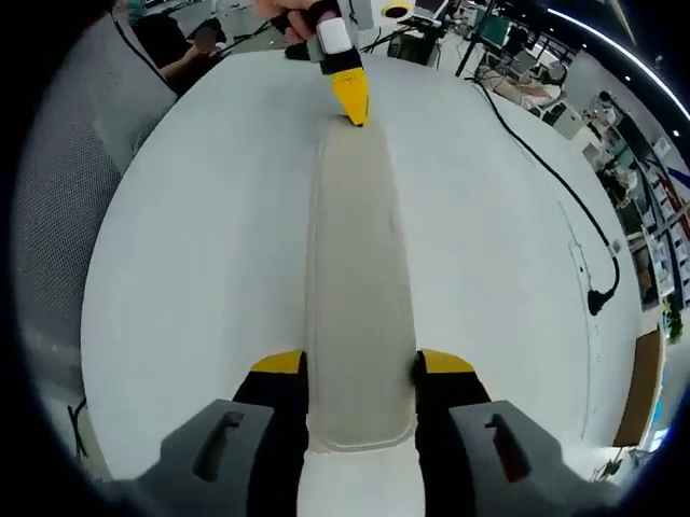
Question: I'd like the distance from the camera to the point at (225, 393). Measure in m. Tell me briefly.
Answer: Approximately 0.103 m.

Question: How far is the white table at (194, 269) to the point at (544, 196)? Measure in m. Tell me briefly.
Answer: approx 0.415 m

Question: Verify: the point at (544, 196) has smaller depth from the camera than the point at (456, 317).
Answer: nope

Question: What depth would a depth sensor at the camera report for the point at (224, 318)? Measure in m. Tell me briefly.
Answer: 0.122 m or so.

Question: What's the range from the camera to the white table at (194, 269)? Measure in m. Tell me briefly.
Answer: Maybe 0.130 m.

